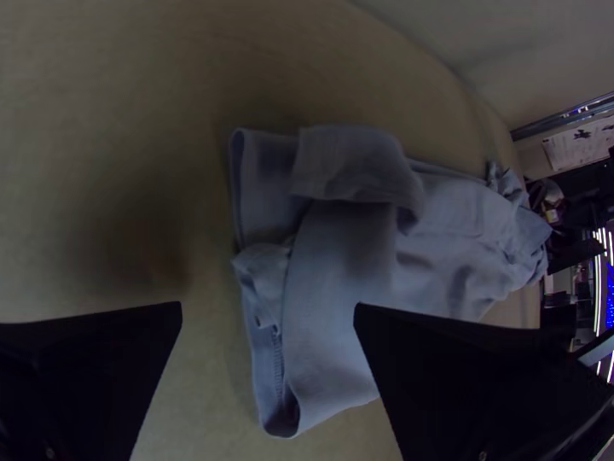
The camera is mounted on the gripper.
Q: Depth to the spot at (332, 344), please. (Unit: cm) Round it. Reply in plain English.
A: From where the picture was taken, the spot at (332, 344) is about 14 cm away.
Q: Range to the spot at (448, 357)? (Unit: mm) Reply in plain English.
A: The spot at (448, 357) lies at roughly 58 mm from the camera.
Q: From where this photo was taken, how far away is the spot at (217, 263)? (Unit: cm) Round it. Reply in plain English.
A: The z-distance from the camera to the spot at (217, 263) is 14 cm.
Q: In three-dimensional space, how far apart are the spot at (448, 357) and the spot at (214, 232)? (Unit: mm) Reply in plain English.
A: Straight-line distance, the spot at (448, 357) to the spot at (214, 232): 115 mm.
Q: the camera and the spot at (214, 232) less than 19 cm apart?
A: Yes.
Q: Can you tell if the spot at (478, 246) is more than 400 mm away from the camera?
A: No.
